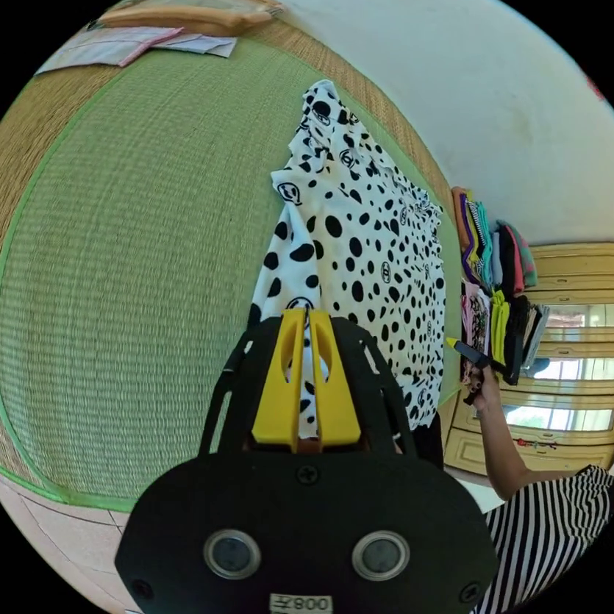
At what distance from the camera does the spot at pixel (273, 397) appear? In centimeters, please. 7.2 centimeters
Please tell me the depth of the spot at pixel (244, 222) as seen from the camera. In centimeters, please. 21.9 centimeters
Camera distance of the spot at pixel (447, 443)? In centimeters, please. 138.9 centimeters
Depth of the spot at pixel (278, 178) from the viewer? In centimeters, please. 23.3 centimeters
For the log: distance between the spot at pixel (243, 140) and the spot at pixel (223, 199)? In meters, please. 0.101 meters
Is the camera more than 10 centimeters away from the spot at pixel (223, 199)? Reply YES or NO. YES
